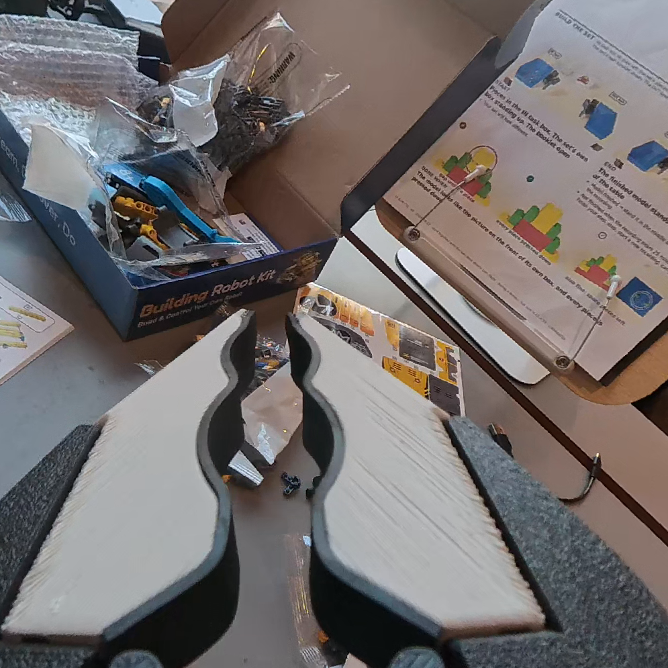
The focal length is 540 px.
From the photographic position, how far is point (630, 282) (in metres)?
0.544

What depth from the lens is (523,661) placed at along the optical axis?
61mm

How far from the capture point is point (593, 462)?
58.3cm

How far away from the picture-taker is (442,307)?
652mm

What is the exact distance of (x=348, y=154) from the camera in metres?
0.556

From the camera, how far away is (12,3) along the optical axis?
624 mm

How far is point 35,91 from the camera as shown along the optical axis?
20.35 inches

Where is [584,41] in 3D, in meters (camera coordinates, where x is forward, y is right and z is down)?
(0.561, 0.231, -0.272)

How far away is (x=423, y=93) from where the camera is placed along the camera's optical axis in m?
0.543

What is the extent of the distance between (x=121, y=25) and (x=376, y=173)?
0.473 meters

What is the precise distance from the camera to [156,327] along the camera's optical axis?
423mm

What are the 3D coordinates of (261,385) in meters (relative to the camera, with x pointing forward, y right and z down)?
(0.396, -0.056, 0.039)

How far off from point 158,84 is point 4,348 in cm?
37.4

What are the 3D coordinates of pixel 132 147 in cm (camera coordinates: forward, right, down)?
(57.1, -21.7, -19.6)
